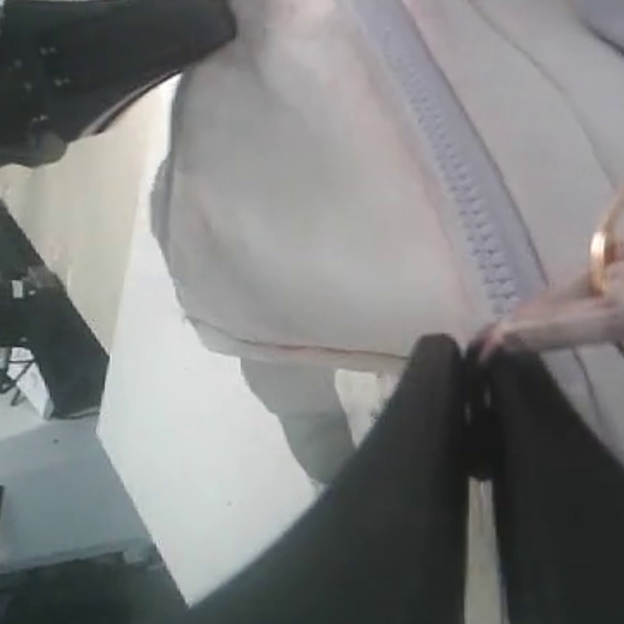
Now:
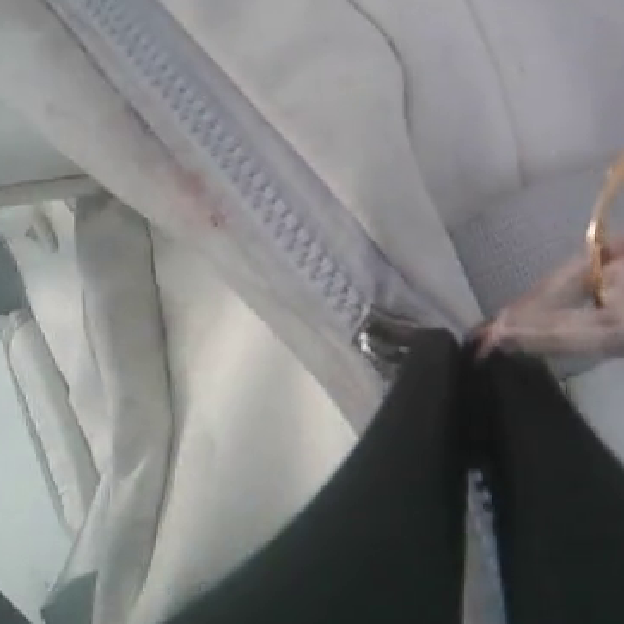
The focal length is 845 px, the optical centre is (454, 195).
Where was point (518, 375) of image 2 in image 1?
on the gripper
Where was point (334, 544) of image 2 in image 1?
on the gripper
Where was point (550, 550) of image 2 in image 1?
on the gripper
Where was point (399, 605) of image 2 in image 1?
on the gripper
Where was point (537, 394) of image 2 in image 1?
on the gripper
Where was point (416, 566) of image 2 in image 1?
on the gripper
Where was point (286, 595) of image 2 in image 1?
on the gripper
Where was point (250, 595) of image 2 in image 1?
on the gripper
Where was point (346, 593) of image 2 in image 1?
on the gripper
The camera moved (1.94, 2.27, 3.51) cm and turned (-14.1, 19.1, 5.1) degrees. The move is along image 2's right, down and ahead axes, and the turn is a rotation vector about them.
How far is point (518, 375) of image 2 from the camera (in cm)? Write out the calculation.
Match in image 1: it moves with the camera, so can't triangulate
Depth by eye ≈ 10.2 cm
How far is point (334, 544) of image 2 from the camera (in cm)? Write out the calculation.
Match in image 1: it moves with the camera, so can't triangulate
Depth by eye ≈ 7.1 cm
